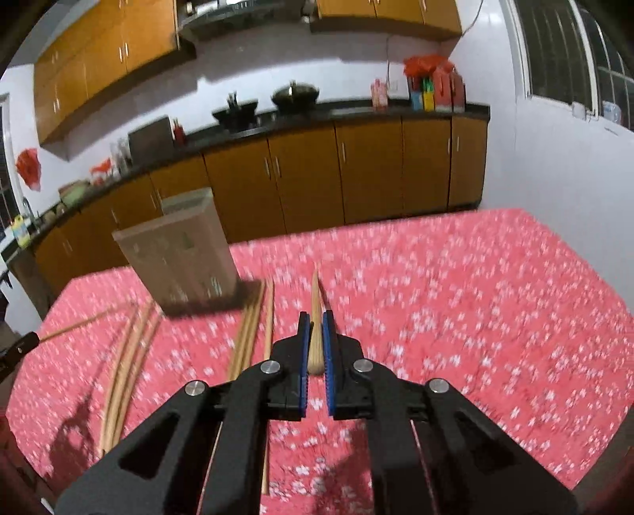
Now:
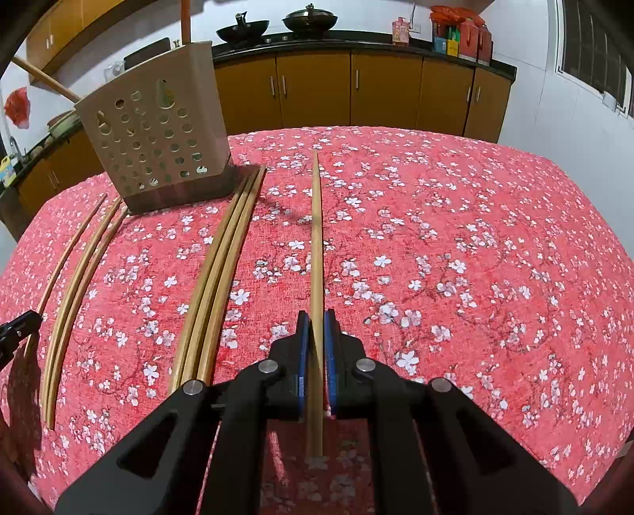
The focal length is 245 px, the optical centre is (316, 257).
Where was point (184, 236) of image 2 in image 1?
[212, 339]
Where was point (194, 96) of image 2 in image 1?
[208, 245]
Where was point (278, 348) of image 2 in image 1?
on the gripper
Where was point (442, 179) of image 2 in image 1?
[401, 274]
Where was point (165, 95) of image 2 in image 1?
[186, 242]
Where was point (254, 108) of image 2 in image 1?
[253, 190]
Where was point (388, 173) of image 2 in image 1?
[355, 278]
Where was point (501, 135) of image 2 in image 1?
[486, 180]
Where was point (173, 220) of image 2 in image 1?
[202, 325]
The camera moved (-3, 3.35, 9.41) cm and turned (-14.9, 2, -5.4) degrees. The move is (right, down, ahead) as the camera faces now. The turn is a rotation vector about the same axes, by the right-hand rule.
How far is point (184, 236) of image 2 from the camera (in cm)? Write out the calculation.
Match in image 1: (212, 339)
Lens distortion: too large to triangulate
Depth ~ 18.2 cm
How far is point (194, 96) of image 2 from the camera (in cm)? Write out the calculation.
Match in image 1: (208, 245)
Lens distortion: too large to triangulate
Depth ~ 13.8 cm
